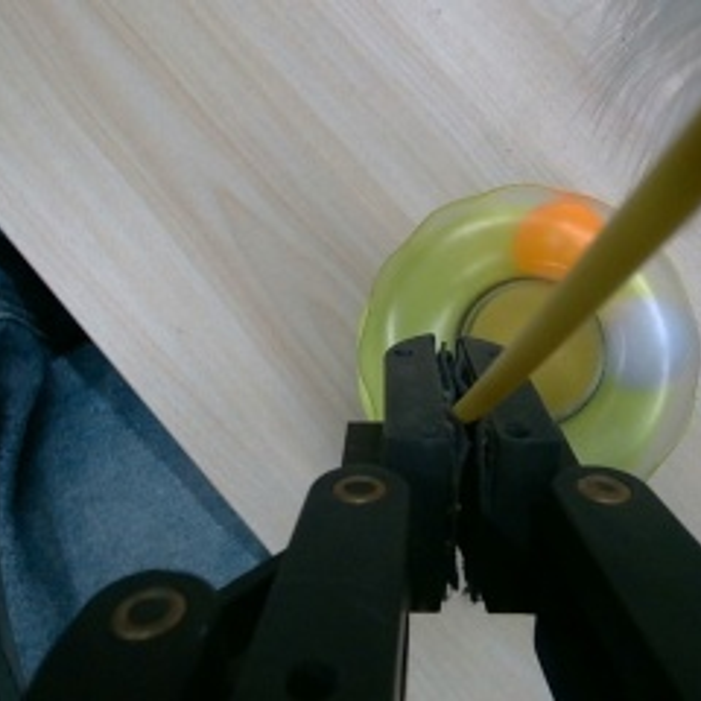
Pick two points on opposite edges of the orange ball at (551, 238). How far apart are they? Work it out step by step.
Actual size ≈ 2.4 cm
Edges: (528, 272), (578, 200)
Apparent size = √((578 − 528)² + (272 − 200)²) = 88 px
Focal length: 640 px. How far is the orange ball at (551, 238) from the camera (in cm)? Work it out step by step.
Distance from the camera = focal length × actual size / apparent size = 640 × 2.4 / 88 = 17.5 cm
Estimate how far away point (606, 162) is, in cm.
21.3
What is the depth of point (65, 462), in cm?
25.8
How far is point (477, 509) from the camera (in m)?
0.083
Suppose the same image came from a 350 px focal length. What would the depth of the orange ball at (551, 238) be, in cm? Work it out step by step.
Distance from the camera = focal length × actual size / apparent size = 350 × 2.4 / 88 = 9.5 cm
